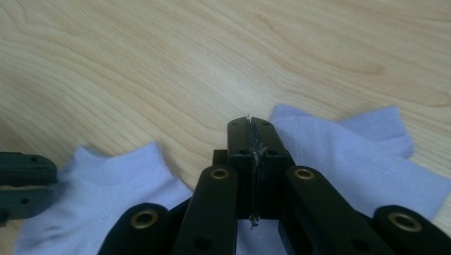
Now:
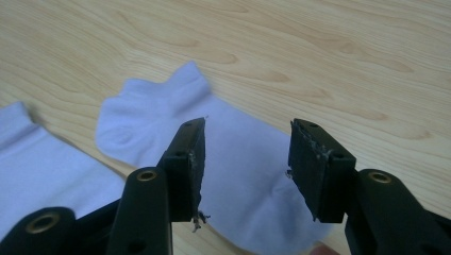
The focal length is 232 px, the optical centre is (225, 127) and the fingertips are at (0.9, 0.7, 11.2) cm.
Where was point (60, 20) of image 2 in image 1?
[185, 25]
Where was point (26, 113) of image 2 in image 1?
[162, 159]
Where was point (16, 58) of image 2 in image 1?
[139, 75]
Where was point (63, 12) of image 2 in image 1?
[188, 14]
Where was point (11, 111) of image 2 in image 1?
[146, 155]
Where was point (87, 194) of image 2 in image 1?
out of view
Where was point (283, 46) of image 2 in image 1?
out of view
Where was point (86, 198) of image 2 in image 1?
out of view
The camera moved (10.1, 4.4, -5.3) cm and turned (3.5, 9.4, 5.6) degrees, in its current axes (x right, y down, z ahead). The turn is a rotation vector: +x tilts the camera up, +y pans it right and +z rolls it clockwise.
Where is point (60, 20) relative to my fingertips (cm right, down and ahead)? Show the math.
In image 1: (185, 25)
Lens distortion: small
Corrected for the turn = (185, 25) rotated by (-3.5, -9.4, -5.6) degrees = (136, 44)
Parallax in x = 136 - 60 = 76 px
Pixels from centre = 136 - 225 = -89 px
Depth = (focal length * move right - pixels from centre * move ahead) / parallax = (232 * 10.1 - (-89) * (-5.3)) / 76 = (2343.2 - 471.7) / 76 = 1871.5 / 76 = 24.6 cm
Right of the camera ≈ -17.7 cm
Down from the camera ≈ -11.4 cm
Offset = (right, down, depth) - fingertips = (-17.7, -11.4, 24.6) - (0.9, 0.7, 11.2) = (-18.6, -12.1, 13.4) cm
Between the fingers? no
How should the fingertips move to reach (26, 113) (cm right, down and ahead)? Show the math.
In image 1: (162, 159)
Lens distortion: small
Corrected for the turn = (162, 159) rotated by (-3.5, -9.4, -5.6) degrees = (122, 184)
Parallax in x = 122 - 26 = 96 px
Pixels from centre = 122 - 225 = -103 px
Depth = (focal length * move right - pixels from centre * move ahead) / parallax = (232 * 10.1 - (-103) * (-5.3)) / 96 = (2343.2 - 545.9) / 96 = 1797.3 / 96 = 18.7 cm
Right of the camera = (x - centre x) * depth / focal length = (26 - 225) * 18.7 / 232 = -16.0 cm
Down from the camera = (y - centre y) * depth / focal length = (113 - 127) * 18.7 / 232 = -1.1 cm
Offset = (right, down, depth) - fingertips = (-16.0, -1.1, 18.7) - (0.9, 0.7, 11.2) = (-16.9, -1.8, 7.5) cm
Between the fingers? no
